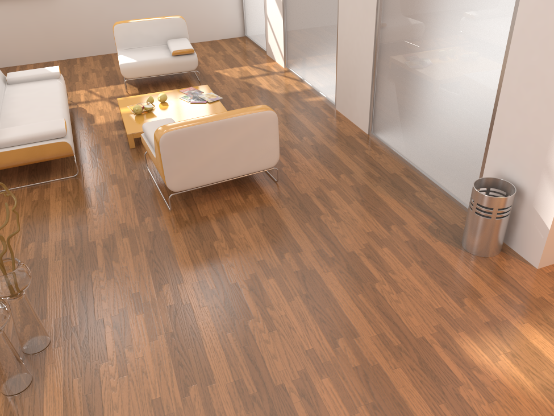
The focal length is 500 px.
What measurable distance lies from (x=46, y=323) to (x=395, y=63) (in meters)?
3.19

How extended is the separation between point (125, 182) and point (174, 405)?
2.28 meters

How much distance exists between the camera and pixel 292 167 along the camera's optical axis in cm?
432

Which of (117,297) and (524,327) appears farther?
(117,297)

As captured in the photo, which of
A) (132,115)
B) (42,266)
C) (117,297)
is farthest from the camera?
(132,115)

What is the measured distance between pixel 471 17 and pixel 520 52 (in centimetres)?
49

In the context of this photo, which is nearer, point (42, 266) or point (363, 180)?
point (42, 266)

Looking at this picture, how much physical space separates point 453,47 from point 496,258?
144 cm

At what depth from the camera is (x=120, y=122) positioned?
5288 millimetres

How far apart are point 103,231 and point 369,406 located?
223 centimetres

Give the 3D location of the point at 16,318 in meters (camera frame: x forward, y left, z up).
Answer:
(2.57, 1.32, -0.56)

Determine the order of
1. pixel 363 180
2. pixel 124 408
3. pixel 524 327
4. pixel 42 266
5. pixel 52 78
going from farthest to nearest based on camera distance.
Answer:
pixel 52 78, pixel 363 180, pixel 42 266, pixel 524 327, pixel 124 408

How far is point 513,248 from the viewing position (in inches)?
129

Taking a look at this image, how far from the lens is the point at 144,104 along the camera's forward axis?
5.18m

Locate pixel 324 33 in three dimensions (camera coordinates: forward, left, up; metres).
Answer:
(5.28, -0.50, 1.83)

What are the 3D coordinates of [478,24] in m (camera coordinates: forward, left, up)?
(3.15, -1.26, 1.15)

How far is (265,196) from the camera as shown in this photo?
12.9ft

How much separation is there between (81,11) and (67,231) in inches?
184

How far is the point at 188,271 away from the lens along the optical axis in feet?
10.6

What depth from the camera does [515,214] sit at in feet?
10.5

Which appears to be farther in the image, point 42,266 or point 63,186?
point 63,186

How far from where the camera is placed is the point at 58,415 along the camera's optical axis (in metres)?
2.38

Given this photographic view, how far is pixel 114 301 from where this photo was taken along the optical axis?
3011 millimetres
